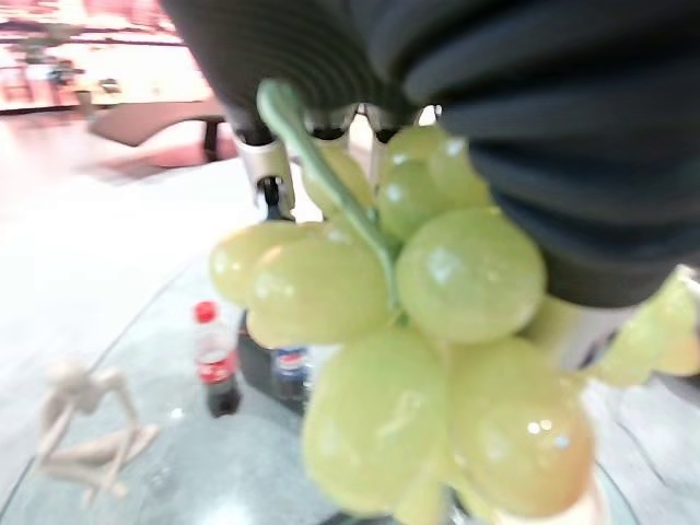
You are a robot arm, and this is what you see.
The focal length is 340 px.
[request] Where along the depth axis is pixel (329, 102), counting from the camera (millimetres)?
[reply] about 86 millimetres
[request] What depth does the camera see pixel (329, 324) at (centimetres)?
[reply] about 7.7 centimetres
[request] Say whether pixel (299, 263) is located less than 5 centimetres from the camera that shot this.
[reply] no
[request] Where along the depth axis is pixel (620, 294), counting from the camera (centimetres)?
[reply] about 6.2 centimetres
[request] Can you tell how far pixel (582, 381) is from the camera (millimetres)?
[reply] about 78 millimetres
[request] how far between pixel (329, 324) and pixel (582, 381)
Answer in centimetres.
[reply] about 6.0 centimetres
